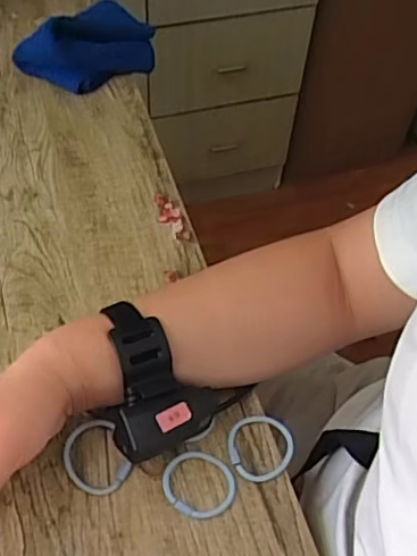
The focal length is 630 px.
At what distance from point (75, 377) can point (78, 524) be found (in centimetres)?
9.9

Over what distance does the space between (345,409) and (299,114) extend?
1.054 m

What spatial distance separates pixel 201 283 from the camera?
459 millimetres

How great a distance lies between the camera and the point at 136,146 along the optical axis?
653mm

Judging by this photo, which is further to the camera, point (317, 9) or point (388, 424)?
point (317, 9)

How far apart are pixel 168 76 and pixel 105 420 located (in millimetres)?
988

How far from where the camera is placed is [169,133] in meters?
1.404

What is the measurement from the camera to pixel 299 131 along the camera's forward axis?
1.540m

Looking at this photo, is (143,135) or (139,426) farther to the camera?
(143,135)

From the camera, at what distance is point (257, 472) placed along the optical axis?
0.436 metres

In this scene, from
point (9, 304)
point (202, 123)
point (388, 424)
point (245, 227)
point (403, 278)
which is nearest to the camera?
point (388, 424)

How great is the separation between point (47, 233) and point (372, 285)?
0.957 ft

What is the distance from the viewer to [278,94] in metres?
1.430

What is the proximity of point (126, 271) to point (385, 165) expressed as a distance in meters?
1.301

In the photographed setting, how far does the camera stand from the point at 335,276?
1.483 feet

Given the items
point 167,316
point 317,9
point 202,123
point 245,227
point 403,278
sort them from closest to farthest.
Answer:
point 403,278 < point 167,316 < point 317,9 < point 202,123 < point 245,227

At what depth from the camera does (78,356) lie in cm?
40.3

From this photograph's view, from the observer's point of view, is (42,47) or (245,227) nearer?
(42,47)

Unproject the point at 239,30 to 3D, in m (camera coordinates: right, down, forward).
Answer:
(0.059, -0.489, 1.269)

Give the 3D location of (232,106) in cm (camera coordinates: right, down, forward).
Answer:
(5.1, -37.7, 140.7)

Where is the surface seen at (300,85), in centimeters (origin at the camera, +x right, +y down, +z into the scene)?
(20.3, -42.7, 142.9)

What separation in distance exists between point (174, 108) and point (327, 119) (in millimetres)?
405

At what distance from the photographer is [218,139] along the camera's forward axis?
146.7 cm
